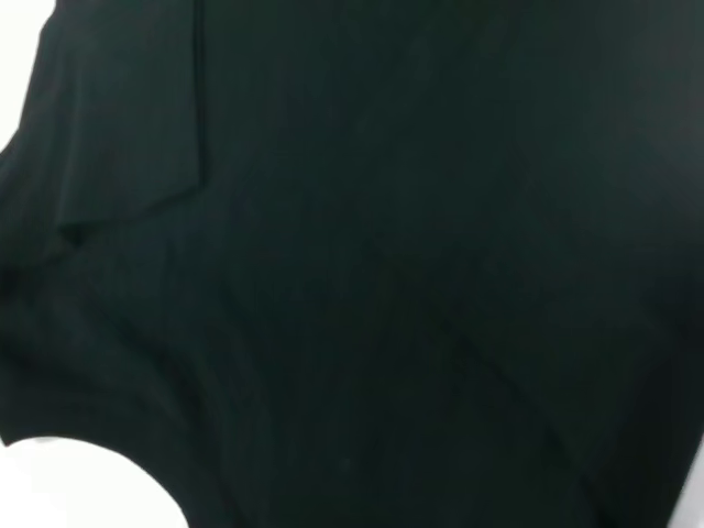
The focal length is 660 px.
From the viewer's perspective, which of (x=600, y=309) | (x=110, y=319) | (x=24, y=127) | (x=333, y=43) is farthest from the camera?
(x=24, y=127)

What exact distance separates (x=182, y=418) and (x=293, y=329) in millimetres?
79

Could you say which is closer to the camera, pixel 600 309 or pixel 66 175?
pixel 600 309

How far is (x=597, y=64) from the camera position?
0.761 ft

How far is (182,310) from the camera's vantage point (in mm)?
328

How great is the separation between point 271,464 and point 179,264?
114 mm

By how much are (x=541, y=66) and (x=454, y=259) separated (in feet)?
0.250

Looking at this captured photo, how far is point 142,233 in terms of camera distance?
355 mm

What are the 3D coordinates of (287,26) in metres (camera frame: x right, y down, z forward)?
(-0.034, -0.115, 0.321)

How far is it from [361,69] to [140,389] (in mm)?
191

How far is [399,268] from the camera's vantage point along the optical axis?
261 mm

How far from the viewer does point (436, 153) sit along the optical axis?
10.30 inches

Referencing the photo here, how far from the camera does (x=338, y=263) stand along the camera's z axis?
0.279 m

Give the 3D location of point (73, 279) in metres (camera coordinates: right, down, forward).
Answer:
(-0.163, 0.008, 0.384)

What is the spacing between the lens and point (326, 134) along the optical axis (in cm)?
29.3

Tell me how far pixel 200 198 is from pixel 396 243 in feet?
0.394

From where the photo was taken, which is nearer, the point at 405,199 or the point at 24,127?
the point at 405,199

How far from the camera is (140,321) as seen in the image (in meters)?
0.345

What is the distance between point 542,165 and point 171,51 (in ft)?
0.760

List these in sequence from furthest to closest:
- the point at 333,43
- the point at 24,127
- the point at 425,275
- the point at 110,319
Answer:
the point at 24,127 → the point at 110,319 → the point at 333,43 → the point at 425,275

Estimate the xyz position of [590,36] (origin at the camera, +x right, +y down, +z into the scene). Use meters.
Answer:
(0.081, -0.081, 0.236)

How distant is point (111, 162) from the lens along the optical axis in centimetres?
38.1

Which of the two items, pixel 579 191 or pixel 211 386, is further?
pixel 211 386
